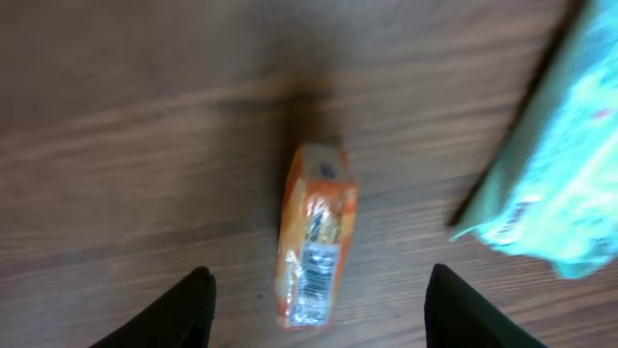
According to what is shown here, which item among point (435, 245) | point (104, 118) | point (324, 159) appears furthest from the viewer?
point (435, 245)

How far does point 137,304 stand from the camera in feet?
0.677

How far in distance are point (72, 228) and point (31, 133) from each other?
5.8cm

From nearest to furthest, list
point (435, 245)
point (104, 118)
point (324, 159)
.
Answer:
point (324, 159) < point (104, 118) < point (435, 245)

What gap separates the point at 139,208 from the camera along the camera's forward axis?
181 millimetres

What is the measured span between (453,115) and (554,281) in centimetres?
13.1

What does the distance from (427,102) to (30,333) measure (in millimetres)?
299

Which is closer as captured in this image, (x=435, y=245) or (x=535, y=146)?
(x=535, y=146)

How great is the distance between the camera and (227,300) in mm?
204

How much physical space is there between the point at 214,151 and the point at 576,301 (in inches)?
9.58

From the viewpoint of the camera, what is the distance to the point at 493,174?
16.2 cm

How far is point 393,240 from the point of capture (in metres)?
0.186

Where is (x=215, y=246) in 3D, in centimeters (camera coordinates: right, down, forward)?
(-5.7, 4.4, 19.0)

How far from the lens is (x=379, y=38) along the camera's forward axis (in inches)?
5.81

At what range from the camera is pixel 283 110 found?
16.0 centimetres

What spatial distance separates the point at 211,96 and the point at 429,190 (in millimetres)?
127

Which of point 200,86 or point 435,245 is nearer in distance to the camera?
point 200,86

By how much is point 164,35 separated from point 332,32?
0.080m

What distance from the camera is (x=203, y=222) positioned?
0.184 meters

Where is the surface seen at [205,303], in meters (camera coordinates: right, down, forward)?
(-0.028, 0.034, 0.083)

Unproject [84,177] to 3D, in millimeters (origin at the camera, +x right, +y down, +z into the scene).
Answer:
(-127, 1, 175)

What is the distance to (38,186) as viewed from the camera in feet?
0.581

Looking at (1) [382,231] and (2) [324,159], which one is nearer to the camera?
(2) [324,159]
